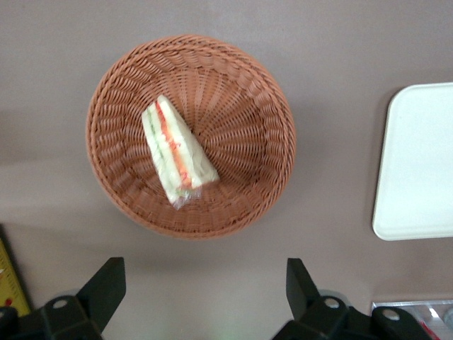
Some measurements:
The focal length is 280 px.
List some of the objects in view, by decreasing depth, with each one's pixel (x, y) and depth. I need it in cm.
1. white rectangular tray: [414, 200], 47.0 cm
2. brown wicker basket: [242, 119], 40.7 cm
3. wrapped sandwich: [182, 166], 33.3 cm

